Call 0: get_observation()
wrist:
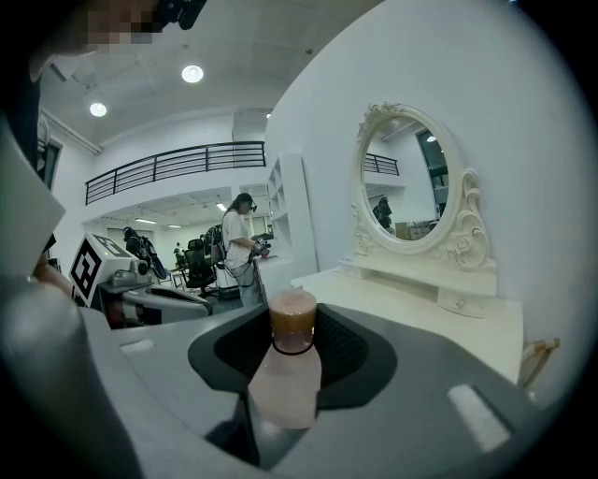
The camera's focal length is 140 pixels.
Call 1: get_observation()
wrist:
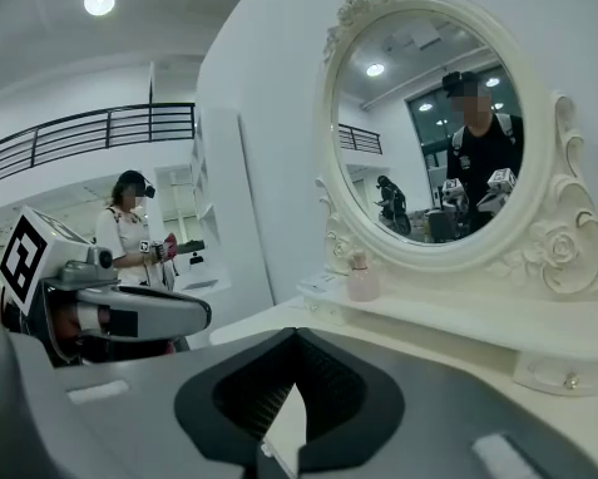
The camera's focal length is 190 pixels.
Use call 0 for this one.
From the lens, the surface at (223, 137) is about 317 cm away.
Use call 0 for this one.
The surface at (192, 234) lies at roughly 384 cm from the camera.
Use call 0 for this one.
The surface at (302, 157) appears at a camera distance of 143 cm.
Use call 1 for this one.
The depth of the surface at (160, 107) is 256 cm.
